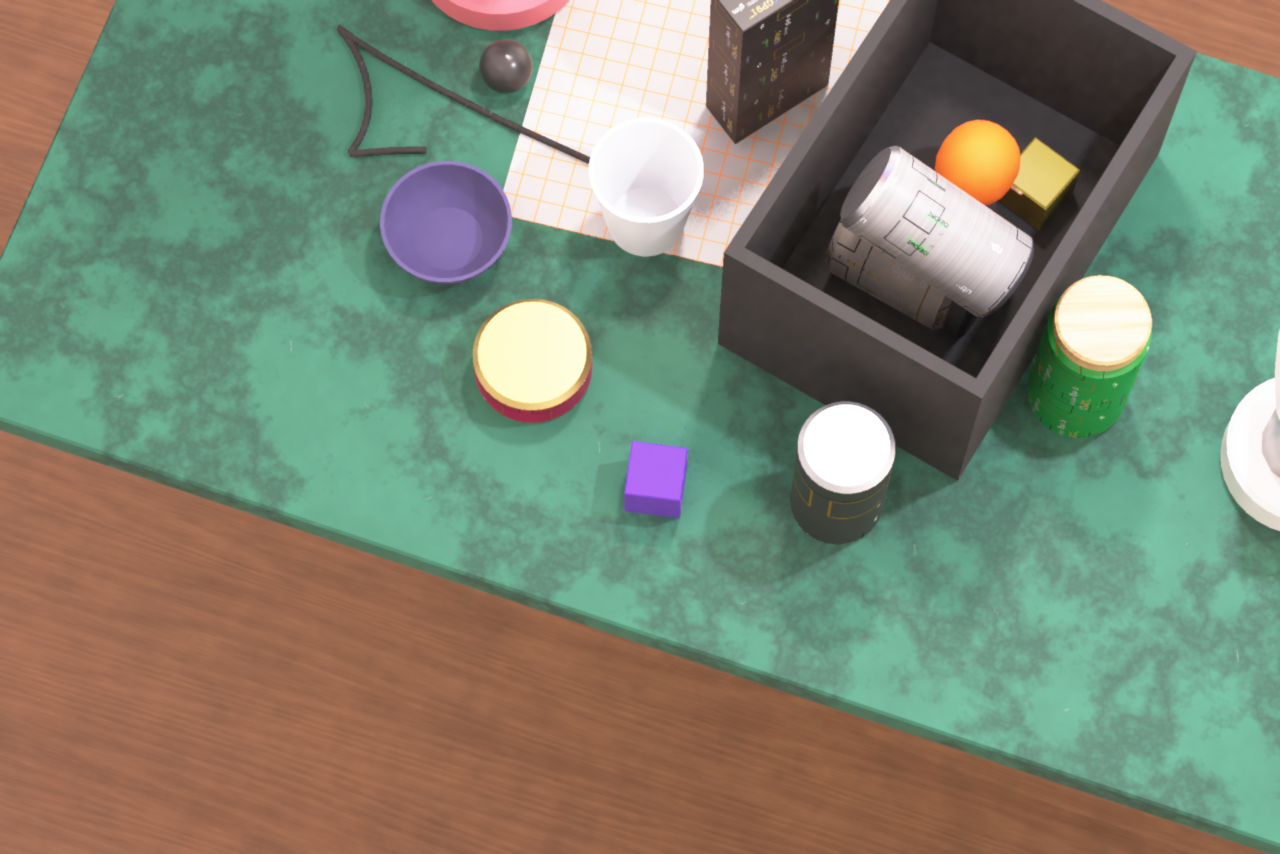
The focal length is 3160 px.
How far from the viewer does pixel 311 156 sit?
2.34 m

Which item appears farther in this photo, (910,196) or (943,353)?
(943,353)

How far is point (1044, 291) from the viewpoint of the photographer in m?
2.12

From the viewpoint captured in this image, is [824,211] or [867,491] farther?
[824,211]

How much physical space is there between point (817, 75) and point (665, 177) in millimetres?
137

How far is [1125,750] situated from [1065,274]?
0.33 metres

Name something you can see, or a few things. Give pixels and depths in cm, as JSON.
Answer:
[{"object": "can", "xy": [937, 231], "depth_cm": 213.4}]

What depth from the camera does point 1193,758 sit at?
2185 millimetres

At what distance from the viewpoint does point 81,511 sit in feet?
9.97

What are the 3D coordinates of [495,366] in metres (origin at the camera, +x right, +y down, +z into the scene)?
(-0.103, -0.043, 2.245)

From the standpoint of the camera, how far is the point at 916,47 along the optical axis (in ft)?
7.63

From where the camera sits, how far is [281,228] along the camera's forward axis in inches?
91.30

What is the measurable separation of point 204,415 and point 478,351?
0.20m

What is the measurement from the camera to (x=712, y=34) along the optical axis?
7.325 feet

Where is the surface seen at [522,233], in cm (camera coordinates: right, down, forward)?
(-8.6, -14.2, 231.8)

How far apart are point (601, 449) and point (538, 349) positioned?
85mm

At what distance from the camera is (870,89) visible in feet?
7.37
